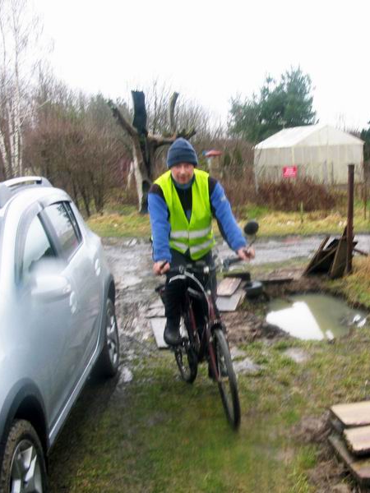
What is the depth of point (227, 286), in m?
7.47
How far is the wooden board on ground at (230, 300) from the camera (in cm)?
702.7
